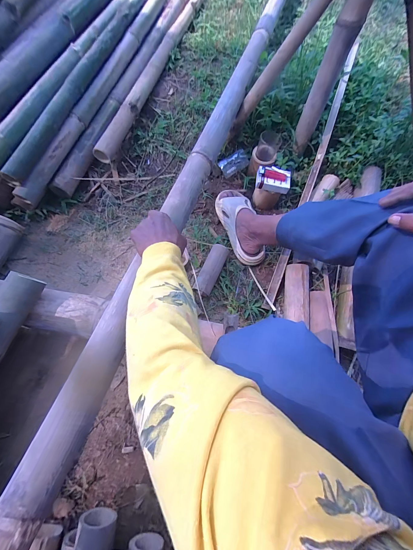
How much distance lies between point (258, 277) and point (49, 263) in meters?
0.606

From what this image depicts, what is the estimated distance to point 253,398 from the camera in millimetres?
148

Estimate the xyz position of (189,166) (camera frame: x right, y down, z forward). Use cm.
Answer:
(-3.7, -24.3, 51.8)

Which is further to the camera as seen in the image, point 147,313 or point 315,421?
point 147,313

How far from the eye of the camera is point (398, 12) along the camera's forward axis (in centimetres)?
96.8

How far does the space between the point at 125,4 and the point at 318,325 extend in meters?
1.202

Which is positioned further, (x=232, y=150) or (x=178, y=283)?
(x=232, y=150)

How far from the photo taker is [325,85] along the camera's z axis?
0.619 metres

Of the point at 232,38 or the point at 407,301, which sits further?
the point at 232,38

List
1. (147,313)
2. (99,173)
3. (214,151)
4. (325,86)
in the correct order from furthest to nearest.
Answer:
(99,173) → (325,86) → (214,151) → (147,313)

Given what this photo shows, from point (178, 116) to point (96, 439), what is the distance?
1010mm

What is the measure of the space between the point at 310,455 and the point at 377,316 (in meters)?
0.341

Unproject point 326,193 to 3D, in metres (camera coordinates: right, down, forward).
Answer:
(0.371, -0.253, 0.705)

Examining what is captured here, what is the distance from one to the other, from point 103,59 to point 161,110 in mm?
240

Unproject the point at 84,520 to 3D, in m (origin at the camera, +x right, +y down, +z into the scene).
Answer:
(-0.208, 0.421, 0.420)

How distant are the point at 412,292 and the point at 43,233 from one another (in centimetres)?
89.0

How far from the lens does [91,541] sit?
1.300 feet

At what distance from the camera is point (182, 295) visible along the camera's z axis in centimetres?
28.5

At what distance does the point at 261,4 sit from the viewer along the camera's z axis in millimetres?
964

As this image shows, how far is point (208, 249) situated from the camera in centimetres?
71.5

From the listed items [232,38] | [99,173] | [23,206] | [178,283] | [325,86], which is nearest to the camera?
[178,283]

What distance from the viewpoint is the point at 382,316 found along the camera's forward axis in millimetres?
363

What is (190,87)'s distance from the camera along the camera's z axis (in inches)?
34.54
